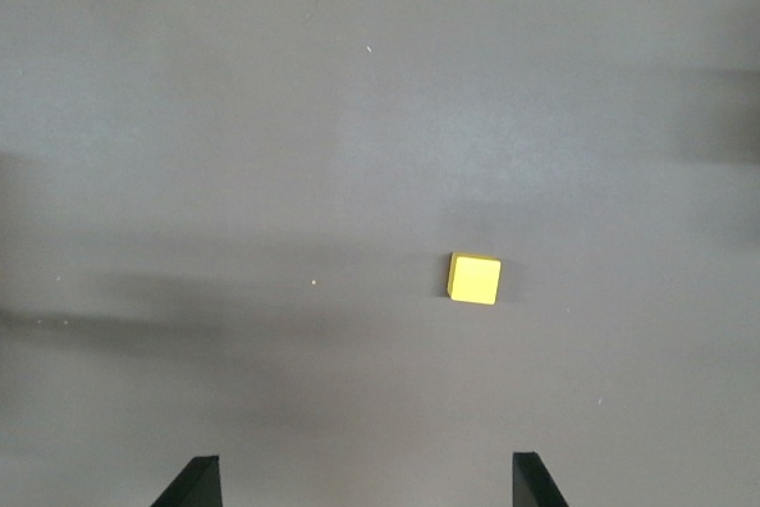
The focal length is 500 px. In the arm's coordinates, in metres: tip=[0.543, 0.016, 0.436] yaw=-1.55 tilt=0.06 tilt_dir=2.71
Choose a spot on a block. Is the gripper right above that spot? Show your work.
Block: pixel (475, 273)
Spot straight below the gripper: (396, 269)
Offset right in the picture ≈ 0.088 m
Offset up in the picture ≈ 0.002 m
Picture right, in the arm's axes = (cos(yaw), sin(yaw)) = (cos(-1.55), sin(-1.55)) = (0.021, -1.000)
Picture up, in the arm's axes = (-sin(yaw), cos(yaw)) = (1.000, 0.021)
Move = offset right × picture right + offset up × picture up = 0.088 × (0.021, -1.000) + 0.002 × (1.000, 0.021) = (0.004, -0.088) m
New position = tip + move = (0.543, 0.016) + (0.004, -0.088) = (0.547, -0.072) m
Distance to move = √(0.004² + (-0.088)²) = 0.088 m
Lined up (within 0.02 m)? 0.088 ≥ 0.02, so no
